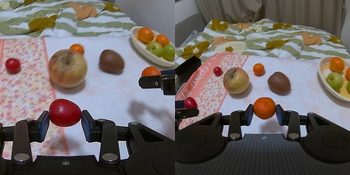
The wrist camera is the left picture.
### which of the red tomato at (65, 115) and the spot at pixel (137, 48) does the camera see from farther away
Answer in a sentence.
Between the red tomato at (65, 115) and the spot at pixel (137, 48), the one lying at greater depth is the spot at pixel (137, 48).

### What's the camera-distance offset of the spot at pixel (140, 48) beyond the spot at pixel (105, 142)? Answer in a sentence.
The difference in camera distance, the spot at pixel (140, 48) minus the spot at pixel (105, 142), is 328 mm.

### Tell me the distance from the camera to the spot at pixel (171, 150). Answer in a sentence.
The spot at pixel (171, 150) has a depth from the camera of 65 mm.

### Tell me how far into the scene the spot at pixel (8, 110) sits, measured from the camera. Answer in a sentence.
The estimated depth of the spot at pixel (8, 110) from the camera is 229 mm.

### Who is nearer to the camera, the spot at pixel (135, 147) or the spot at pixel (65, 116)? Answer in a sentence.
Weighing the spot at pixel (135, 147) against the spot at pixel (65, 116) for camera distance, the nearer is the spot at pixel (135, 147).

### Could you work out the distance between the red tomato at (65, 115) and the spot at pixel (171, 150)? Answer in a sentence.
distance from the red tomato at (65, 115) to the spot at pixel (171, 150) is roughly 99 mm

